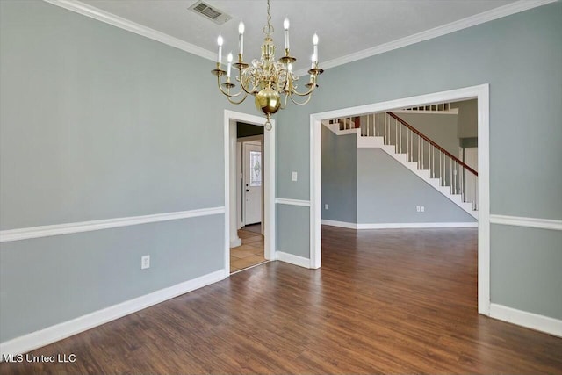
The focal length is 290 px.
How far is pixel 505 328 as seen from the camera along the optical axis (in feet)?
7.91

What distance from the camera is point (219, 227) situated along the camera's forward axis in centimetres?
354

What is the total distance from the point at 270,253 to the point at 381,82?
109 inches

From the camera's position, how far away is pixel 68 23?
2.35m

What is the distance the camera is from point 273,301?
9.64ft

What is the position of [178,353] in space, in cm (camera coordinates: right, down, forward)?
(-75, 122, 211)

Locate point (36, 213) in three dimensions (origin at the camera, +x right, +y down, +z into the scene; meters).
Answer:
(-1.87, 0.20, 2.19)

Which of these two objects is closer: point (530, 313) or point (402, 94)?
point (530, 313)

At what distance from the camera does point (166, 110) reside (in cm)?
300

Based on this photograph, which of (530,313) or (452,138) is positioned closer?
(530,313)

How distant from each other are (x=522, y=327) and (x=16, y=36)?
4623 millimetres

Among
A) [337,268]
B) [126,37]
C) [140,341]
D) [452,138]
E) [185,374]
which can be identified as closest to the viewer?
[185,374]

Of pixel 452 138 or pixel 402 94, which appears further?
pixel 452 138

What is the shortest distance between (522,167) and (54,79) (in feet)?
12.9

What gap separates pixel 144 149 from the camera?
111 inches

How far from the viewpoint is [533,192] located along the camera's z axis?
94.9 inches

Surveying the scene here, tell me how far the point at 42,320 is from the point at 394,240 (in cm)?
535

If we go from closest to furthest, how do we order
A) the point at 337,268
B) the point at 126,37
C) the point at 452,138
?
the point at 126,37 < the point at 337,268 < the point at 452,138

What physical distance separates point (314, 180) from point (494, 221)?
6.70 ft

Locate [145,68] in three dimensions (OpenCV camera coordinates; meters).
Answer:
(-1.34, -1.18, 2.83)

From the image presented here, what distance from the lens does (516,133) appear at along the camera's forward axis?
2.48 m

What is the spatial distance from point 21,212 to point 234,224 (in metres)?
3.41

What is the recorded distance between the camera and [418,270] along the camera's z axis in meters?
3.89
